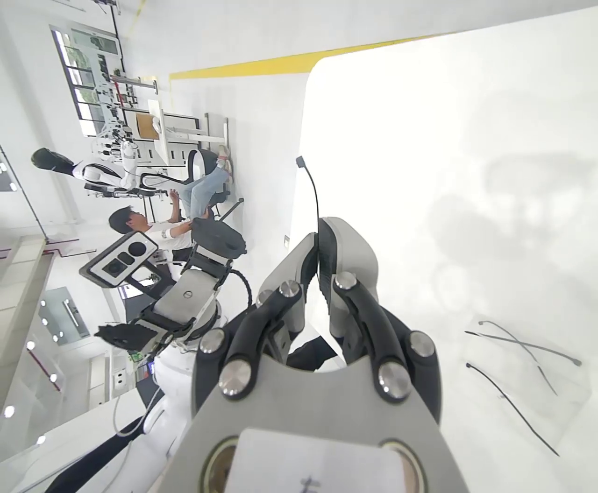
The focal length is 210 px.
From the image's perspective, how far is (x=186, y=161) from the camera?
2.643 metres

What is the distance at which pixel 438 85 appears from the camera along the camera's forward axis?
0.817 ft

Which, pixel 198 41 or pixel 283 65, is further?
pixel 198 41

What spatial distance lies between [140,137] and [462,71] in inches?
115.65

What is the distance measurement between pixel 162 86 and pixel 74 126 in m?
2.000

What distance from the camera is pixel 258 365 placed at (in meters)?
0.061

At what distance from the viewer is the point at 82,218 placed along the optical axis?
14.305ft

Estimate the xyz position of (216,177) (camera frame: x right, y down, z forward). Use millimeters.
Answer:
(-1095, -577, 2262)

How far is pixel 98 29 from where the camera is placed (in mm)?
3956

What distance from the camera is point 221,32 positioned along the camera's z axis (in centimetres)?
204.0

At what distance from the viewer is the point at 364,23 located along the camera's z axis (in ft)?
3.283

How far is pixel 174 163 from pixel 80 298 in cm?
421.8

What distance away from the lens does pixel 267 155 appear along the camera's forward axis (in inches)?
70.58

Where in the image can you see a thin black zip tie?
(315, 190)

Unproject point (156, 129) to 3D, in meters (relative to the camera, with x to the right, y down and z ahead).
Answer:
(-1.620, -1.023, 2.100)

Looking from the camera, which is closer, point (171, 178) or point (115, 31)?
point (171, 178)

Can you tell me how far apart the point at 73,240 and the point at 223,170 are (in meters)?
4.628

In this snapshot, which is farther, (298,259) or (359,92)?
(359,92)
